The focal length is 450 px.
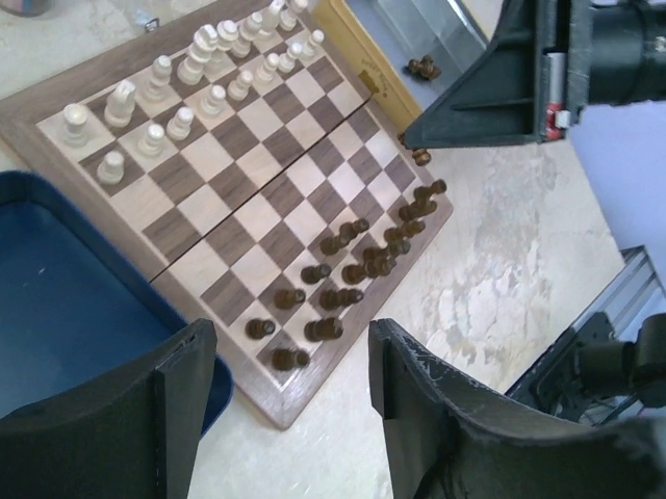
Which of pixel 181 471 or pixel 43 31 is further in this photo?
pixel 43 31

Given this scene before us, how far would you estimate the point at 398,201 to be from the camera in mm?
431

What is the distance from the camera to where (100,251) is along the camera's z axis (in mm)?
282

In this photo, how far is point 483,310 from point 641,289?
37.0 cm

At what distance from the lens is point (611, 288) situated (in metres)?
0.658

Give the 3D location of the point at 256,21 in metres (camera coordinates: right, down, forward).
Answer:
(-0.063, -0.186, 0.363)

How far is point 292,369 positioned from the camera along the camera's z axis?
0.330 metres

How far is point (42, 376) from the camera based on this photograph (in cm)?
26.5

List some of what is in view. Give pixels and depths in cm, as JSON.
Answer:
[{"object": "board", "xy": [218, 199], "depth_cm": 33.0}, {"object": "yellow-rimmed tray", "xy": [374, 84], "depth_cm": 44.3}]

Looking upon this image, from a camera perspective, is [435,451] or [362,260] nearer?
[435,451]

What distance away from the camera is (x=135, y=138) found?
0.307 meters

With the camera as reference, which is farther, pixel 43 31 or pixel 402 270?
pixel 402 270

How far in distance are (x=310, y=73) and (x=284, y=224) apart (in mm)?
151

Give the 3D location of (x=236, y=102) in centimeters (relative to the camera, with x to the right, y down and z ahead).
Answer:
(-7.8, -11.9, 35.9)

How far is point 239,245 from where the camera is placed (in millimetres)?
331

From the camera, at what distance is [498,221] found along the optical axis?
0.552m

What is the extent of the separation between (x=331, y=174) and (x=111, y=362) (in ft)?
0.745

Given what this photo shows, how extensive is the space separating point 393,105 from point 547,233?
303 millimetres
